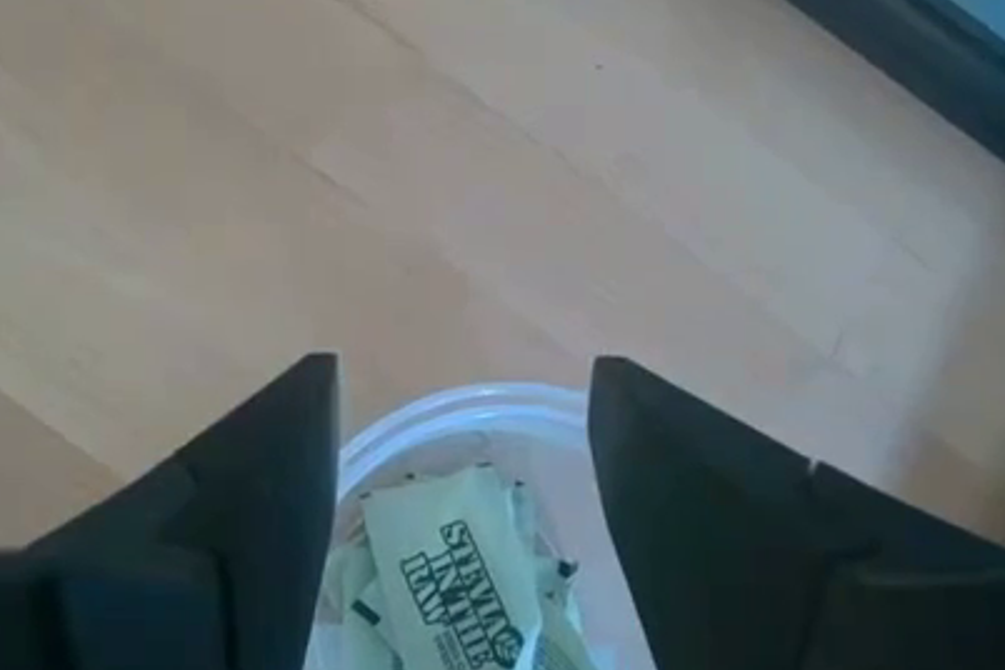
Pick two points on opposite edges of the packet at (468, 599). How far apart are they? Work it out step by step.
Physical size ≈ 3.4 cm
Edge pixels: (386, 617), (537, 584)
Size in pixels = √((537 - 386)² + (617 - 584)²) = 155 px
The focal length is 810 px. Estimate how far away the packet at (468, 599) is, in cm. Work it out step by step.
Distance from the camera = focal length · physical size / size in pixels = 810 · 3.4 / 155 = 17.8 cm
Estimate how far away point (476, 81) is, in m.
0.24
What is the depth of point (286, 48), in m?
0.23
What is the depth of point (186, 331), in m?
0.21
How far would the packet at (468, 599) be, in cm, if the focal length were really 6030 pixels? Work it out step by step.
Distance from the camera = focal length · physical size / size in pixels = 6030 · 3.4 / 155 = 132.3 cm
